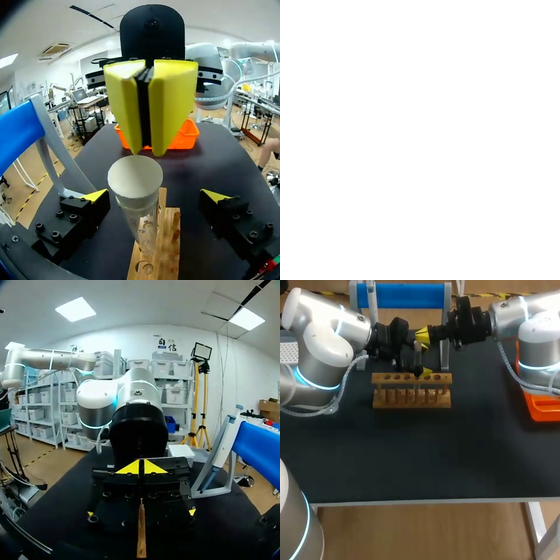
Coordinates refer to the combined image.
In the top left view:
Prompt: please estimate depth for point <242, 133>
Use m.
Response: 1.680

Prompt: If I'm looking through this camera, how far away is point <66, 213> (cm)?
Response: 5.9

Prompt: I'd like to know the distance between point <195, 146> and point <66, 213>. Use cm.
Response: 45.6

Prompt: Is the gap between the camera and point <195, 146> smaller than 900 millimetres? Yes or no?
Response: yes

